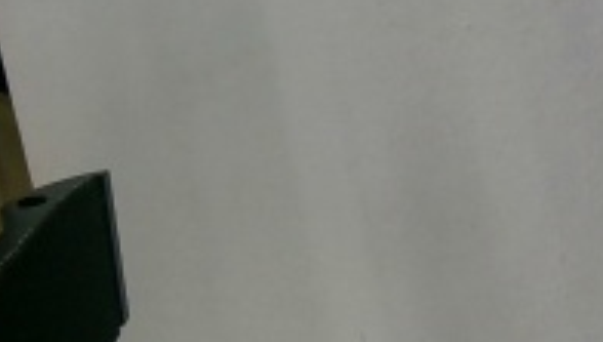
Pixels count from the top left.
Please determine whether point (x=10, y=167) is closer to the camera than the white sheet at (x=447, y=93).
No
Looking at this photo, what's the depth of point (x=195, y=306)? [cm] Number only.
24.4
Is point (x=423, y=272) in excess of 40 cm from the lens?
No
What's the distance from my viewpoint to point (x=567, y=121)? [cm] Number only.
22.6
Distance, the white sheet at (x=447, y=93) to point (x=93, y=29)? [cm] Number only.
13.2
